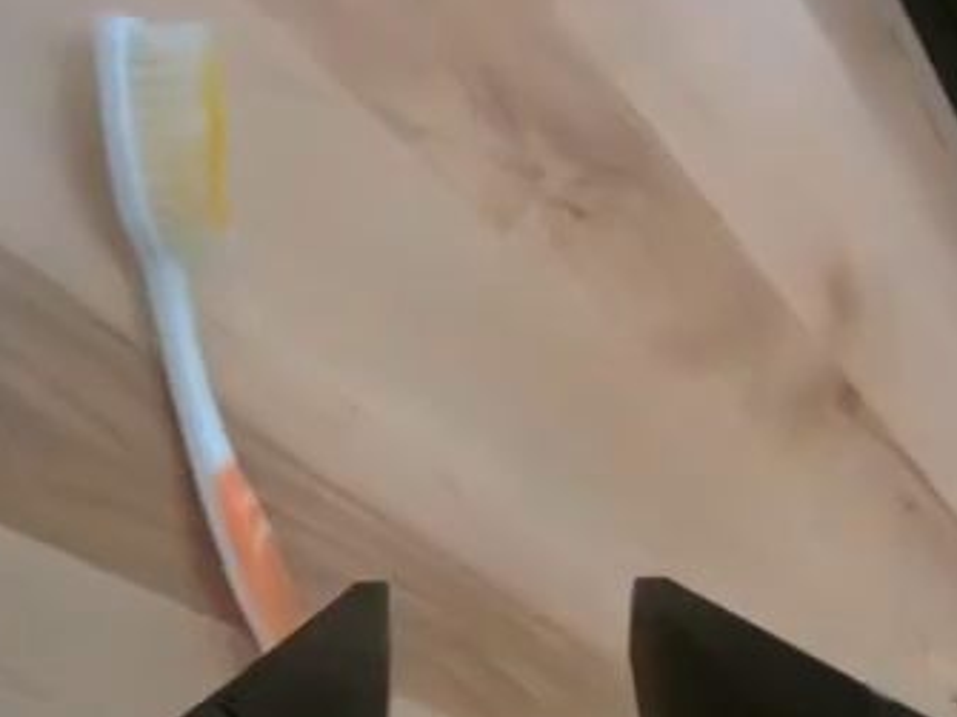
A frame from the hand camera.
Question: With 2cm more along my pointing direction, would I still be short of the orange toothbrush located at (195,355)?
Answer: Yes

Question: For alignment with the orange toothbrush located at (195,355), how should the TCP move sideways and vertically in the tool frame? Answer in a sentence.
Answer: You point straight at the orange toothbrush located at (195,355) after moving 4.9cm left and 1.9cm up.

